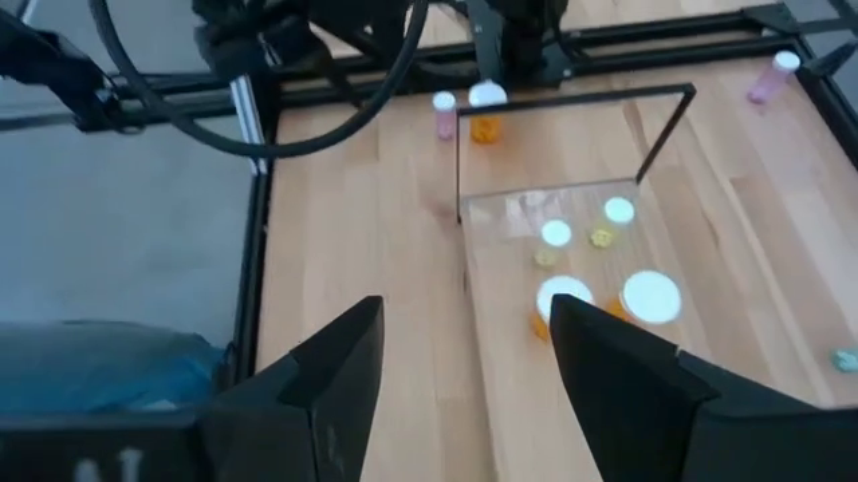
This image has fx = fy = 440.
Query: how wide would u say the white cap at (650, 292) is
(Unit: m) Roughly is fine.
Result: roughly 0.05 m
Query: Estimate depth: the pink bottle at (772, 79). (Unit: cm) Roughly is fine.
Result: Close to 54 cm.
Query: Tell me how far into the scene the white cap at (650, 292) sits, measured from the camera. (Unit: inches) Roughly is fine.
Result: It's roughly 14 in from the lens.
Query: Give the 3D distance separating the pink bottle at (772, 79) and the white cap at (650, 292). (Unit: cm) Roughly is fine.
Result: I'd say 39 cm.
